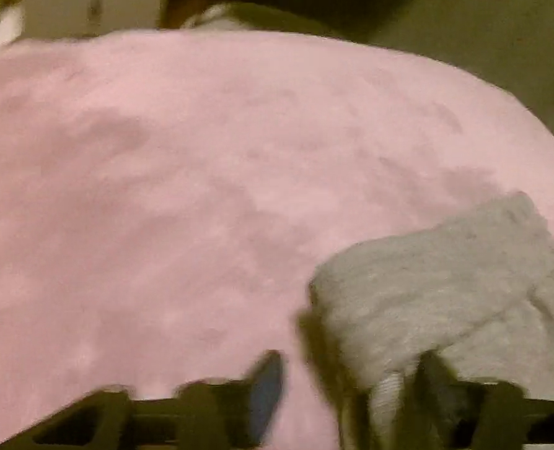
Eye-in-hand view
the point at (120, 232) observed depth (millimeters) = 201
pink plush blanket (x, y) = (101, 211)
